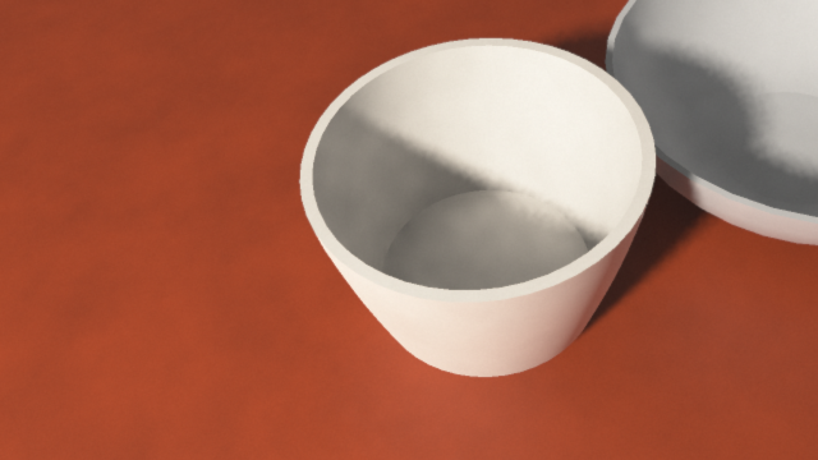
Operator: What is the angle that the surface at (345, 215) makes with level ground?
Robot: Approximately 79°
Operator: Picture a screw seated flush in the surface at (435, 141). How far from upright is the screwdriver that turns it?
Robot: Approximately 78°
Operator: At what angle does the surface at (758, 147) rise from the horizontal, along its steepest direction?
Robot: Approximately 0°
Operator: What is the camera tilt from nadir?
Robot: Approximately 38°
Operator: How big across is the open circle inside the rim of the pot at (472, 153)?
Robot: Approximately 12 centimeters
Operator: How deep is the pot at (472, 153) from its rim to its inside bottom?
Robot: Approximately 8 centimeters
